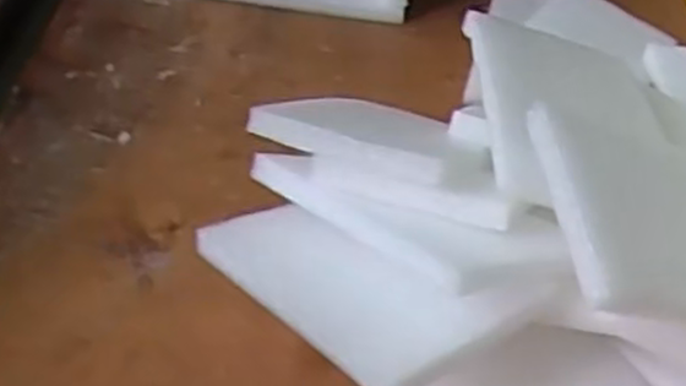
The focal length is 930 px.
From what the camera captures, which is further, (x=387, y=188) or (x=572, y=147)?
(x=387, y=188)

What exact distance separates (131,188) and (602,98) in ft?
1.014

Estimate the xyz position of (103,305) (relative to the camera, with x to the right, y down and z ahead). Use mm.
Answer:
(-138, 65, 556)

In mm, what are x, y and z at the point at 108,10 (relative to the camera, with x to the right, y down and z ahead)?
(-191, -150, 787)

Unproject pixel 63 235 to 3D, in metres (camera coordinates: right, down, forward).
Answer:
(-0.172, 0.026, 0.596)

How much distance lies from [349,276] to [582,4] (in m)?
0.441

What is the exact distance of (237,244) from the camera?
1.687 ft

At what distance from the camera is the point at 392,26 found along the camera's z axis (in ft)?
2.632

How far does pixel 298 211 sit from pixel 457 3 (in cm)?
39.6

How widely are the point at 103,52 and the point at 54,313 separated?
26.1 centimetres

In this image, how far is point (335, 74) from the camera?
29.24 inches

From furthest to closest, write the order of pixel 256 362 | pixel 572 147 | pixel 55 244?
pixel 55 244 → pixel 256 362 → pixel 572 147

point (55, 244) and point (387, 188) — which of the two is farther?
point (55, 244)

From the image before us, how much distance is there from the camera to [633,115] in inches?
20.54

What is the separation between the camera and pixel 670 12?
84.9 centimetres

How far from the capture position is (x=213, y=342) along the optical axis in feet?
1.762

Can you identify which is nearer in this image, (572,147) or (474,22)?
(572,147)

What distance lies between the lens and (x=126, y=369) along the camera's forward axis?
52.3 cm

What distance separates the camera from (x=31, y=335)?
1.776 feet

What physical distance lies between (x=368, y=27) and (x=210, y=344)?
14.14 inches

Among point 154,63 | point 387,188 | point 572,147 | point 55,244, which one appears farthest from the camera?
point 154,63

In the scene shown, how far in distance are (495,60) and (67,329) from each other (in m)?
0.284

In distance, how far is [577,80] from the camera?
0.526 m
